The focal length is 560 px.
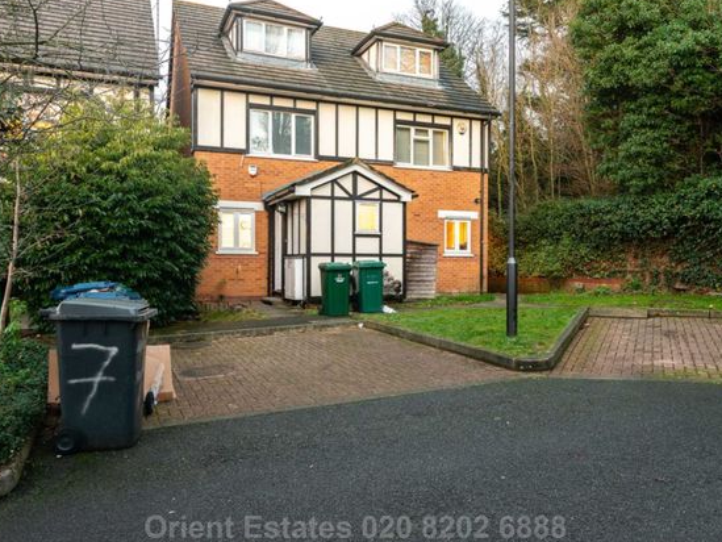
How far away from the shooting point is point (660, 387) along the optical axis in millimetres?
6158

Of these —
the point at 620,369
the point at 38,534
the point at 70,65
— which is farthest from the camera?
the point at 620,369

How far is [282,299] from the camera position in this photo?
15.0 metres

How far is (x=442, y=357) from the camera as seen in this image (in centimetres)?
806

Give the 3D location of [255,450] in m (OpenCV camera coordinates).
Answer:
(-0.82, 1.39, 4.34)

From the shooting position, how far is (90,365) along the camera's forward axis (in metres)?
4.35

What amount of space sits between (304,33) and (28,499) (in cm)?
1657

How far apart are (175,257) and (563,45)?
20.0 meters

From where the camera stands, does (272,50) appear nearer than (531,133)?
Yes

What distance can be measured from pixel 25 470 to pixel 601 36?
19.7 meters

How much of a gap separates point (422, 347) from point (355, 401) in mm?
3231

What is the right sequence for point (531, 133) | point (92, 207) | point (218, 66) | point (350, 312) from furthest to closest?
point (531, 133)
point (218, 66)
point (350, 312)
point (92, 207)

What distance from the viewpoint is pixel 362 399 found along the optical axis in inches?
230

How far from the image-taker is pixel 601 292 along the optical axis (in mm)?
17175

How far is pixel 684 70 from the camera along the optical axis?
50.9 feet

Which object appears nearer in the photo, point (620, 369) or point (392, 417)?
point (392, 417)

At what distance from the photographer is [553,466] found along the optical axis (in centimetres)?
387

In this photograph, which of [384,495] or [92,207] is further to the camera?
[92,207]

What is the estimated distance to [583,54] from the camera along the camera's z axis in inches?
742

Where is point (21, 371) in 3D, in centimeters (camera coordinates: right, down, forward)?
(-347, 103, 571)

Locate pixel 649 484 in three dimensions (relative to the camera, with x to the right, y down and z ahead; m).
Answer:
(1.83, 1.36, 3.55)

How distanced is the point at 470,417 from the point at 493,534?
216cm

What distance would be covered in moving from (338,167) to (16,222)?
27.4 ft
